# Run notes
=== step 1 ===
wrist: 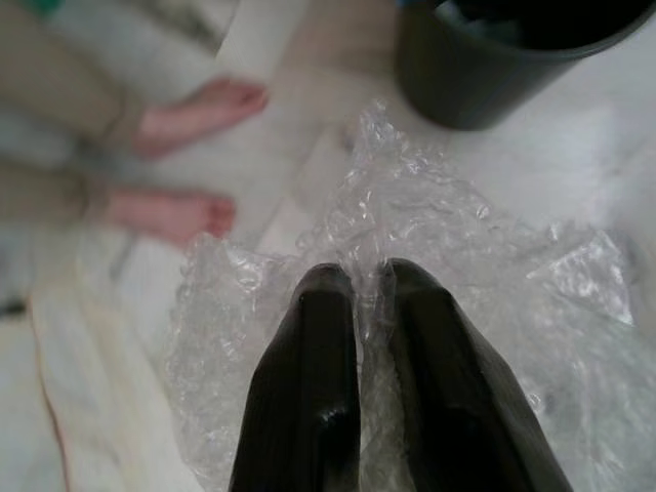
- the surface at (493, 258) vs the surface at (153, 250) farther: The surface at (153, 250).
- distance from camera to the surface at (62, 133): 0.813 m.
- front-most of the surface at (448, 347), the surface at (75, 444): The surface at (448, 347).
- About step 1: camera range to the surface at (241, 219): 0.713 m.
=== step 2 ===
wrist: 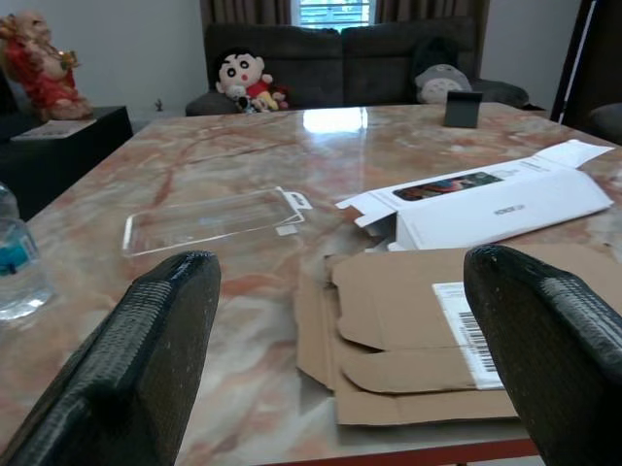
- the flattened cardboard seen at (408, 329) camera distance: 0.275 m.
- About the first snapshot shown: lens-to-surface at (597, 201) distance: 0.684 m.
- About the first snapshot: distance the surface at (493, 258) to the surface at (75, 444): 0.833 m.
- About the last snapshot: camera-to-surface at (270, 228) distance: 0.434 m.
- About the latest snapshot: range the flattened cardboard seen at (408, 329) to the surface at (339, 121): 0.668 m.
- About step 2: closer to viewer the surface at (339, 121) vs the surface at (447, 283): The surface at (447, 283).
